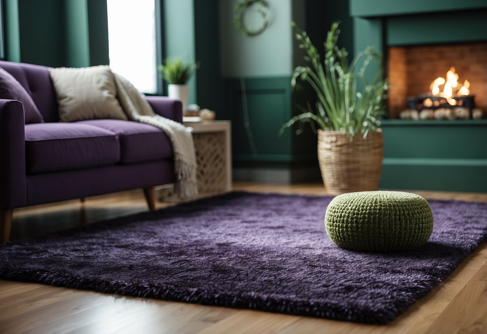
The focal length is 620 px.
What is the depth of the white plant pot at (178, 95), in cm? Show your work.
Opposite edges: (183, 84), (183, 114)
Actual span ≈ 20.6 cm
Span in the image = 114 − 84 = 30 px
Depth = focal length × actual span / span in the image = 620 × 20.6 / 30 = 425.7 cm
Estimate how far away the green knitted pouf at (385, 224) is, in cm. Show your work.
Opposite edges: (324, 221), (434, 221)
Actual span ≈ 39.0 cm
Span in the image = 434 − 324 = 110 px
Depth = focal length × actual span / span in the image = 620 × 39.0 / 110 = 219.8 cm
